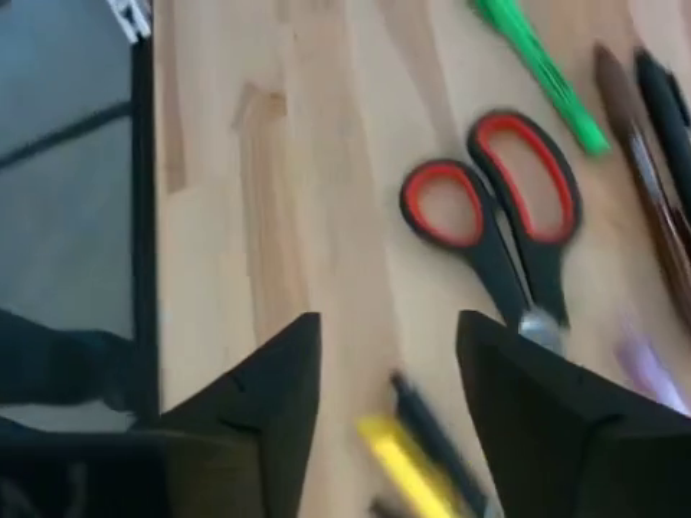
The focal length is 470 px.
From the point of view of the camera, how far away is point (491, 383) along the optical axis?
86mm

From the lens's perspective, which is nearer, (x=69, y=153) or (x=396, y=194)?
(x=396, y=194)

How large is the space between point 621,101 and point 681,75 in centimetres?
2.5

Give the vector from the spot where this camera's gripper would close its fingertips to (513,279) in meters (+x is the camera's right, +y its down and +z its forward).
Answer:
(0.057, -0.010, 0.084)

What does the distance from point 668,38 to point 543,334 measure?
13.9 cm

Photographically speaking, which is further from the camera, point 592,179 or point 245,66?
point 245,66

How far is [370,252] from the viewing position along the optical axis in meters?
0.227

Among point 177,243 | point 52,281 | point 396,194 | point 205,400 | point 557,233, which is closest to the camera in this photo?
point 205,400

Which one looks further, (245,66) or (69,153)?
(69,153)

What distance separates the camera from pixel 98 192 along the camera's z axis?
3.695 ft

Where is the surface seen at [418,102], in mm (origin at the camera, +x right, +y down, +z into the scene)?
(37, -78, 233)

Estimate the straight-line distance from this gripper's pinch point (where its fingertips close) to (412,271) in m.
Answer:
0.110

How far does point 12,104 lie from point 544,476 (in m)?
1.665

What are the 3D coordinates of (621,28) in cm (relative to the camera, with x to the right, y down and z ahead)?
(12.3, -10.3, 20.4)

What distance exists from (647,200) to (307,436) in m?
0.171

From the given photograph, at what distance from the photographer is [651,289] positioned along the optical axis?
176 millimetres

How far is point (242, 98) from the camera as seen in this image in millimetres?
277

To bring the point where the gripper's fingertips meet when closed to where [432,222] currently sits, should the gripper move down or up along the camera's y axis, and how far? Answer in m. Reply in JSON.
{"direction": "up", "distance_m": 0.036}

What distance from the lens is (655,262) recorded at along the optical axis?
0.178 m

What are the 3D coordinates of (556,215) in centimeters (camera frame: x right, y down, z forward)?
(9.0, -1.9, 19.7)

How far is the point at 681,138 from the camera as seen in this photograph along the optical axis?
7.10 inches

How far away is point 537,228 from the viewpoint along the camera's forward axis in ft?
0.653

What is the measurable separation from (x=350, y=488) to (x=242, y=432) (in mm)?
163

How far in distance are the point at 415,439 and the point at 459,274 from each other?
0.240 ft

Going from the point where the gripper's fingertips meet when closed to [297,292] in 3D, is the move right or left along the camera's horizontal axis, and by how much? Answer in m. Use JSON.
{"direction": "left", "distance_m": 0.037}

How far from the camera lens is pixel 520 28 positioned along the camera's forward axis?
217 millimetres

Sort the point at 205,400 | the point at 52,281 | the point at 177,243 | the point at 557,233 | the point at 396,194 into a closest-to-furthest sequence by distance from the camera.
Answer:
the point at 205,400
the point at 557,233
the point at 396,194
the point at 177,243
the point at 52,281
